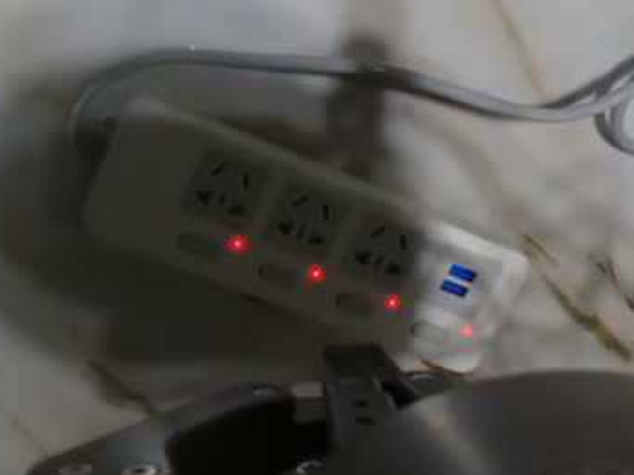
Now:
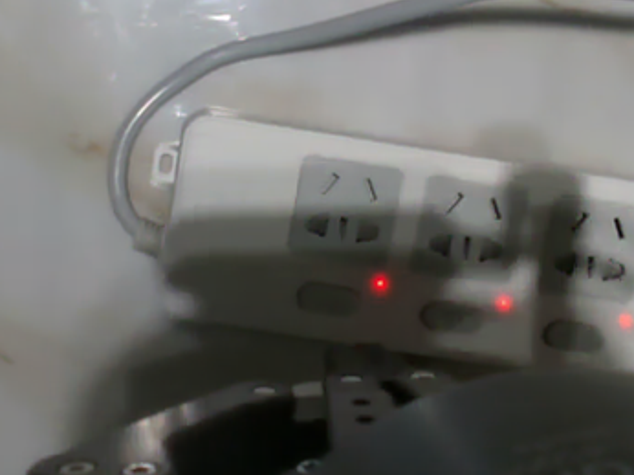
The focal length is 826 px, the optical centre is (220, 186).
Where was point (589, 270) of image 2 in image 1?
[376, 264]
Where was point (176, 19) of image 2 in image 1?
[139, 20]
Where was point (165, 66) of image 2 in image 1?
[123, 53]
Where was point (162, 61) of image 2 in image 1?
[121, 48]
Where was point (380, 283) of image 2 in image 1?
[237, 244]
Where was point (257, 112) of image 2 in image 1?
[182, 101]
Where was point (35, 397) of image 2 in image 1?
out of view
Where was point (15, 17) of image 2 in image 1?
out of view
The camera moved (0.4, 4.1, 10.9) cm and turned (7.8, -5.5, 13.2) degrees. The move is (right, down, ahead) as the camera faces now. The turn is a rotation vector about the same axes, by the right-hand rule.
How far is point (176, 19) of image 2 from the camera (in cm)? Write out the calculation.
In image 1: (139, 20)
Lens distortion: small
Without the rotation = (139, 20) rotated by (-7.8, 5.5, -13.2) degrees = (196, 148)
Parallax in y = 148 - 19 = 129 px
Pixels from centre = 148 - 186 = -38 px
Depth = (focal length * move down - pixels from centre * move ahead) / parallax = (826 * 4.1 - (-38) * 10.9) / 129 = (3386.6 - (-414.2)) / 129 = 3800.8 / 129 = 29.5 cm
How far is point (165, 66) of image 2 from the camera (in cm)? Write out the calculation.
In image 1: (123, 53)
Lens distortion: small
Without the rotation = (123, 53) rotated by (-7.8, 5.5, -13.2) degrees = (188, 182)
Parallax in y = 182 - 66 = 116 px
Pixels from centre = 182 - 186 = -4 px
Depth = (focal length * move down - pixels from centre * move ahead) / parallax = (826 * 4.1 - (-4) * 10.9) / 116 = (3386.6 - (-43.6)) / 116 = 3430.2 / 116 = 29.6 cm
